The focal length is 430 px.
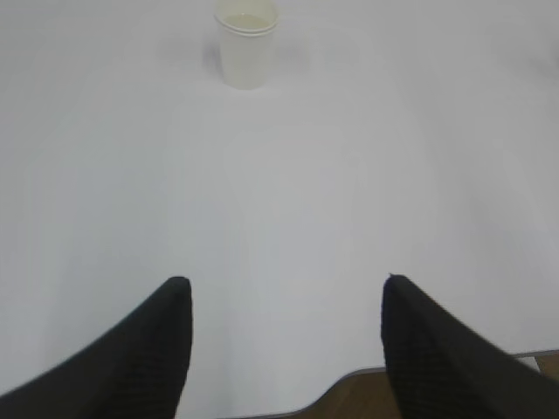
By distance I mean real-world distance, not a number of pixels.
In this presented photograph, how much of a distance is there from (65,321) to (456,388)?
338 mm

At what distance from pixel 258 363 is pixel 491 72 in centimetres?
50.3

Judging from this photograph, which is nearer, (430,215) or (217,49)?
(430,215)

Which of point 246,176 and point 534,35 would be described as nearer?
point 246,176

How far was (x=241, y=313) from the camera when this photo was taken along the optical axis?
358 millimetres

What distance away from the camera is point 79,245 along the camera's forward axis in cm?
37.9

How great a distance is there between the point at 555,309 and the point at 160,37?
54.1 centimetres

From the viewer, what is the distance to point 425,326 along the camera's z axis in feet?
0.29

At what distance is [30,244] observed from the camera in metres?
0.38

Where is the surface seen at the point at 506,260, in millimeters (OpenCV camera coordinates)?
(218, 63, 417)

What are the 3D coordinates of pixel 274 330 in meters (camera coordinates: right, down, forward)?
(-0.004, 0.111, 0.353)

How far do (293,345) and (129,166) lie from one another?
9.42 inches

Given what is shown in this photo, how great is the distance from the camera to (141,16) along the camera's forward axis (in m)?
0.59

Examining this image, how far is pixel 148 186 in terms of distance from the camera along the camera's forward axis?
16.72 inches

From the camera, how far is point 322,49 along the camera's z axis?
59.0cm

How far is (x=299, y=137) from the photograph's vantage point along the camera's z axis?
48.6 centimetres

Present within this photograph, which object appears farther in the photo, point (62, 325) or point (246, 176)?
point (246, 176)

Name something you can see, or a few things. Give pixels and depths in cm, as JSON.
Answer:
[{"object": "paper cup", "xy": [247, 44], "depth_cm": 45.7}]
